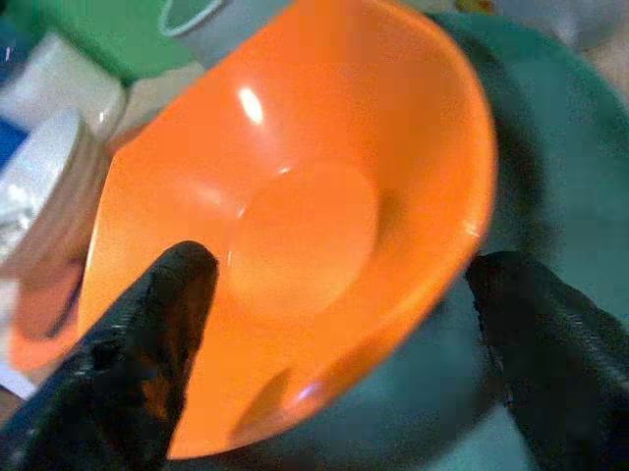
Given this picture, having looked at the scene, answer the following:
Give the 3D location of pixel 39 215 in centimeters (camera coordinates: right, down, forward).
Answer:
(-17.8, -1.0, 25.2)

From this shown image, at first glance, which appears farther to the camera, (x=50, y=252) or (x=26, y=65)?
(x=26, y=65)

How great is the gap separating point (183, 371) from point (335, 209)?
0.115m

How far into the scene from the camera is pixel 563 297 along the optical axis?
0.235ft

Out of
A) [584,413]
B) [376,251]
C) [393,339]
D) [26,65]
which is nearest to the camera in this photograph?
[584,413]

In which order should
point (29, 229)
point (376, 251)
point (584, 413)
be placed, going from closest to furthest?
point (584, 413) → point (376, 251) → point (29, 229)

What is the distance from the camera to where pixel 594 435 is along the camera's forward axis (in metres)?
0.061

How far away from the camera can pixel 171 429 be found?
72 millimetres

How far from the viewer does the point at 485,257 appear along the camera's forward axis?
0.092m

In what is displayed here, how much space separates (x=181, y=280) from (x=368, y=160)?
0.113m

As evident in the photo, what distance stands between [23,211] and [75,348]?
37.7 cm

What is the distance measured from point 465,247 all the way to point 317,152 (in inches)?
4.66

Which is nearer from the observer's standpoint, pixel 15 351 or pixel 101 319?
pixel 101 319

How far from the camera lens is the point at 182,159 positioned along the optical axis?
21.4 cm

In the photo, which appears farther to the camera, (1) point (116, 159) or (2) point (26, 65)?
(2) point (26, 65)

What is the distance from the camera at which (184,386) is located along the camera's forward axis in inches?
3.10

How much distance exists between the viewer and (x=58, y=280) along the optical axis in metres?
0.296

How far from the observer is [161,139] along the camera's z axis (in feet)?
0.688

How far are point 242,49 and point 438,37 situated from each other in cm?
11.7

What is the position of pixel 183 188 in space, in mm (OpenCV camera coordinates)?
(-72, -23, 215)

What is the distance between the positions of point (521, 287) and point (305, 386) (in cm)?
5.2

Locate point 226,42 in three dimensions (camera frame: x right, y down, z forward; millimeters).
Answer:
(-45, -96, 199)

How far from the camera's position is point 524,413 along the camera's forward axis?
0.076 meters
